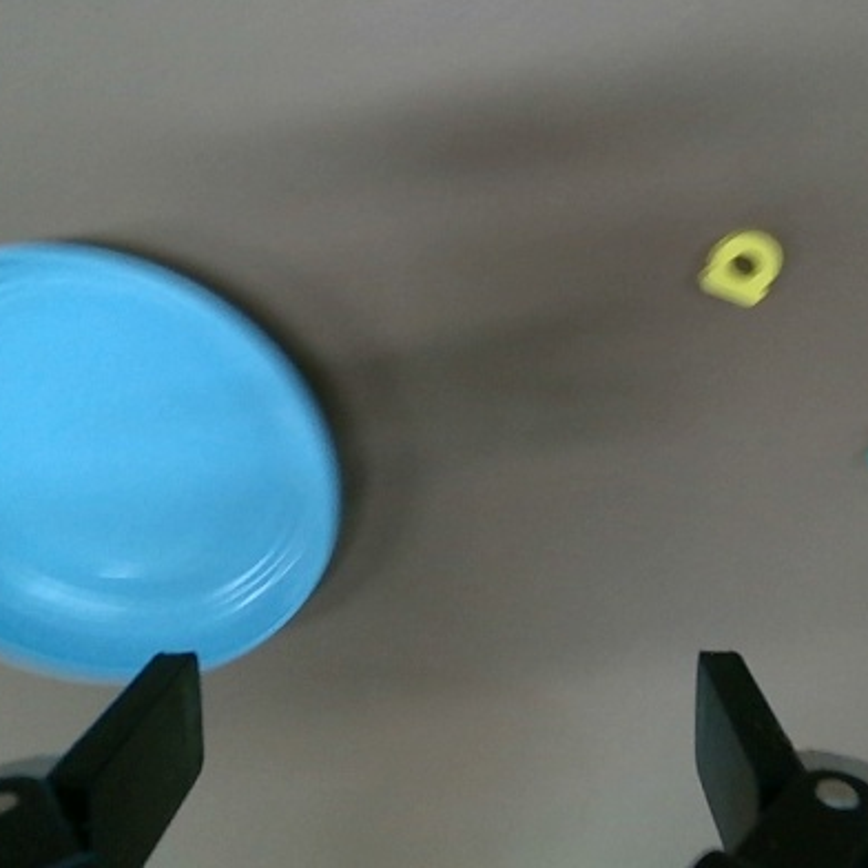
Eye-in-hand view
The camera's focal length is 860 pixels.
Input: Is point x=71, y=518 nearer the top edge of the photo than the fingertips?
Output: yes
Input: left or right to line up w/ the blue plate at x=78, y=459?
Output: left
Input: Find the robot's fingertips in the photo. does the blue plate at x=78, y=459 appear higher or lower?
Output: higher
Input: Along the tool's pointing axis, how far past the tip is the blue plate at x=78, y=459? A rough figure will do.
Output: roughly 0.19 m
